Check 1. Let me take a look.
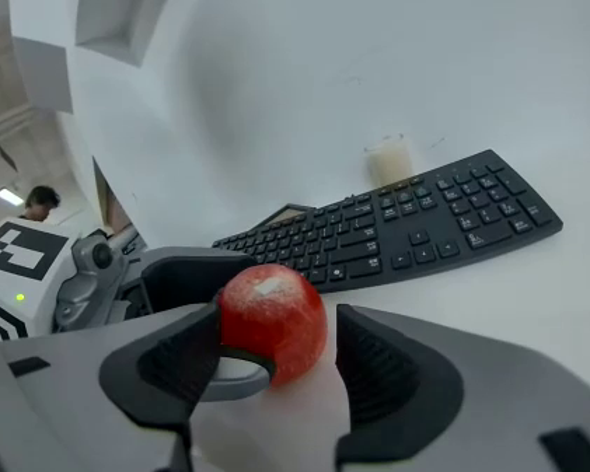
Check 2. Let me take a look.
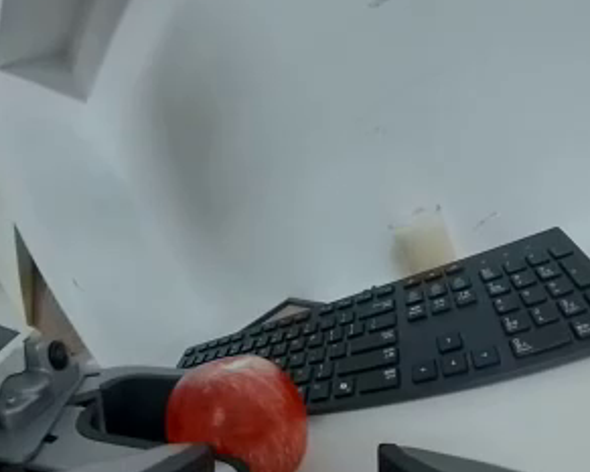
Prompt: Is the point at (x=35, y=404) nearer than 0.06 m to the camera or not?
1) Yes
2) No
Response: 2

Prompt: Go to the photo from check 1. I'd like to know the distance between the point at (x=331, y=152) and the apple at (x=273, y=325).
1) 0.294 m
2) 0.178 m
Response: 1

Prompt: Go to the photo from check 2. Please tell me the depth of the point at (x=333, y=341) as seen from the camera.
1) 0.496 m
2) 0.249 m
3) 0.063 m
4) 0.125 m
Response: 2

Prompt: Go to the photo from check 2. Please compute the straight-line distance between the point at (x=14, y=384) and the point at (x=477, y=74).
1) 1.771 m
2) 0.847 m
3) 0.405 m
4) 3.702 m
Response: 3

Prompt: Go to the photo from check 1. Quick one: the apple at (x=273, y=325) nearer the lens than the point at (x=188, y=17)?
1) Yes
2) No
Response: 1

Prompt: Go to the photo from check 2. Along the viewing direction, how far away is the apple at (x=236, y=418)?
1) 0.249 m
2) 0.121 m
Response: 2

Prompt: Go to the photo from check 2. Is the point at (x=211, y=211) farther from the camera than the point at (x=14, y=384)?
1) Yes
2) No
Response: 1

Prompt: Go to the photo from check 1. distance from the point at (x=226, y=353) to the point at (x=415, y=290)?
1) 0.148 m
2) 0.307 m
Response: 1

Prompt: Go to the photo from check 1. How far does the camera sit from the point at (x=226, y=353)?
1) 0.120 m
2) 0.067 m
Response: 1

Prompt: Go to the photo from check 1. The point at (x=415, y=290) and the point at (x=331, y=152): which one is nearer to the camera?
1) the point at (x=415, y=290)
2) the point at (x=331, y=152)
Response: 1

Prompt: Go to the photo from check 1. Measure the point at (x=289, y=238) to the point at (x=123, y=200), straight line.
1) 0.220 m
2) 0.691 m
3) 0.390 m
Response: 2

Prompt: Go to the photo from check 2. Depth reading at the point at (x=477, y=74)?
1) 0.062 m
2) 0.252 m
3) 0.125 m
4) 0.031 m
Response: 2

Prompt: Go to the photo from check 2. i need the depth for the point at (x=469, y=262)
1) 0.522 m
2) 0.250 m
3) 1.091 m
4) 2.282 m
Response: 2

